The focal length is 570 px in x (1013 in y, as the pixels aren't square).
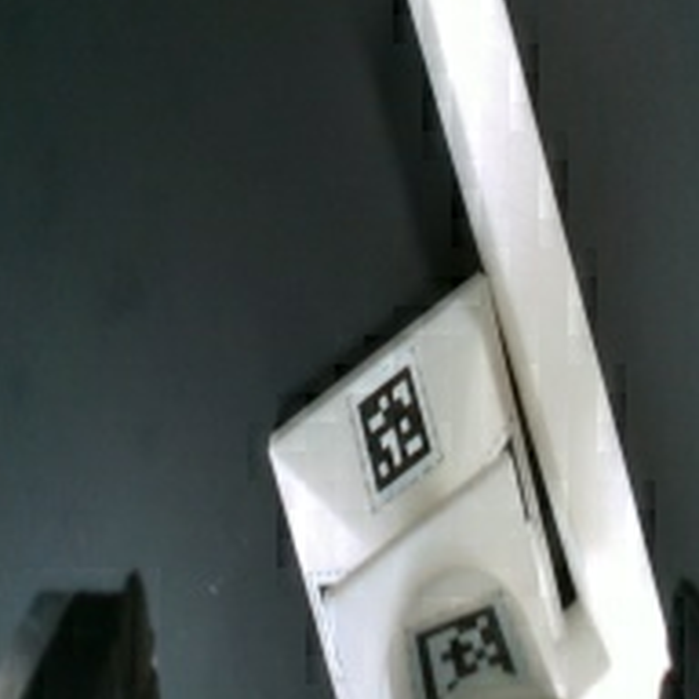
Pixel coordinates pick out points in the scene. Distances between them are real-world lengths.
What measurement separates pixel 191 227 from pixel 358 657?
10.3cm

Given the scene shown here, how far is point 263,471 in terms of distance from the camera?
21.4cm

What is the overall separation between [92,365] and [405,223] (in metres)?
0.115

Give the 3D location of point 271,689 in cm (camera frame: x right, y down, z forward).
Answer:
(-3.0, 7.4, 22.5)

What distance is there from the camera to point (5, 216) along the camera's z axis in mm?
200

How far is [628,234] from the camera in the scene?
0.687 ft

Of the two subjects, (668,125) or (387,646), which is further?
(668,125)

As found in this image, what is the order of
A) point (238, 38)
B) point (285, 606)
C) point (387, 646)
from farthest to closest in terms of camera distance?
1. point (285, 606)
2. point (238, 38)
3. point (387, 646)

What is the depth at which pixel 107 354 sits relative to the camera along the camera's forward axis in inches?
8.15

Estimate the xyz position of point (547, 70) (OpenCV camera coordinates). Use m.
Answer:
(0.070, -0.056, 0.201)

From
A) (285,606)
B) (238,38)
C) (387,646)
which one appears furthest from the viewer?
(285,606)

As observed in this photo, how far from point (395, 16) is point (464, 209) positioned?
4.5cm

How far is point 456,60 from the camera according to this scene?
17.0cm

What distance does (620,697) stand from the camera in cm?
19.9

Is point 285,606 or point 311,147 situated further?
point 285,606

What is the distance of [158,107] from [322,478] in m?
0.091

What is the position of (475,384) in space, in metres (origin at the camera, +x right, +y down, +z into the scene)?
(0.043, 0.007, 0.196)

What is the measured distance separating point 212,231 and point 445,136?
0.084m

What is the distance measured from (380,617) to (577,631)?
95 mm

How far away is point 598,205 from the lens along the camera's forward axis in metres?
0.208

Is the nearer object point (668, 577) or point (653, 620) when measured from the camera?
point (653, 620)

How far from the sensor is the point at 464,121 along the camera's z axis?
0.172 m

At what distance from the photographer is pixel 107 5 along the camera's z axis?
19.3 centimetres
